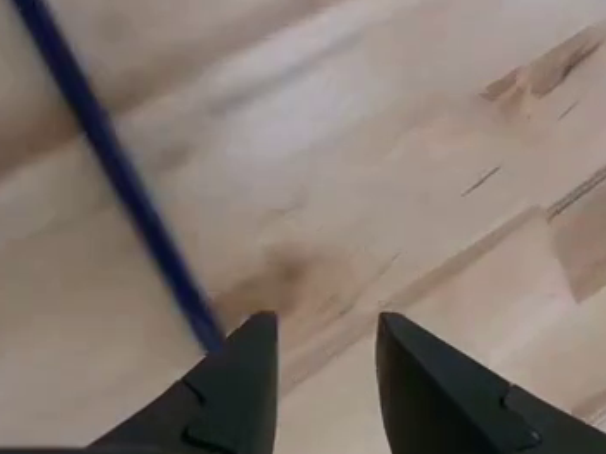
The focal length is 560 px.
How far from the tips of my gripper is the thin dark blue stick at column 92, row 116 (cm)? Round it. Leave out the unit.
Answer: 9
